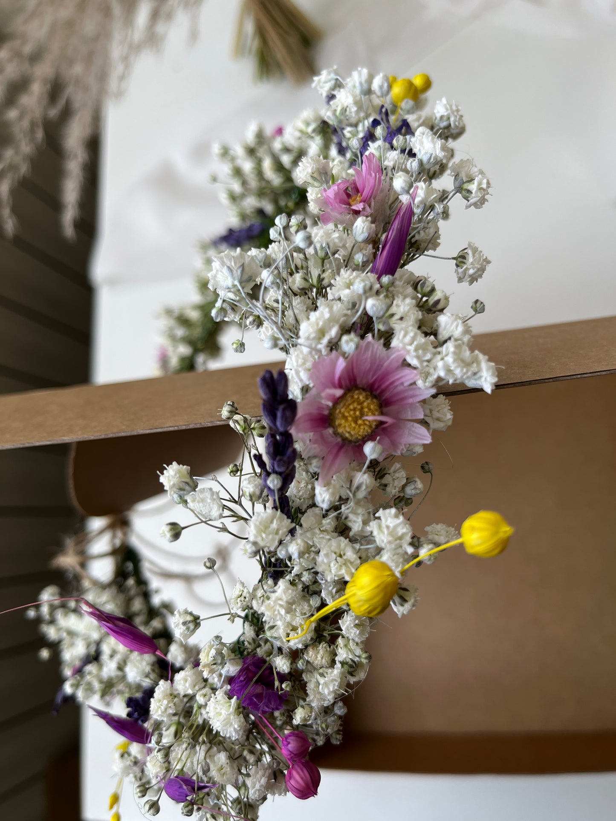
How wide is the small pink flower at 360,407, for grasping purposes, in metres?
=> Around 0.033 m, I'd say.
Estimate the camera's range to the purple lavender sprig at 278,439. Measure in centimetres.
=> The depth is 18.6 cm.
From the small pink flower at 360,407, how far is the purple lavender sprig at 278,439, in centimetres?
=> roughly 2.3 cm
